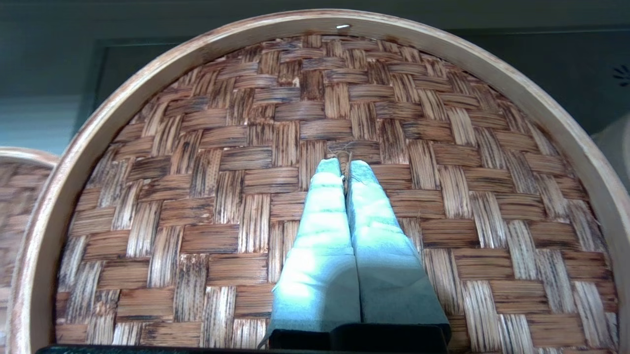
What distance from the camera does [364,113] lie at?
0.170 m

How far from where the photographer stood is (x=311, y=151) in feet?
0.520

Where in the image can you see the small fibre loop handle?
(343, 158)
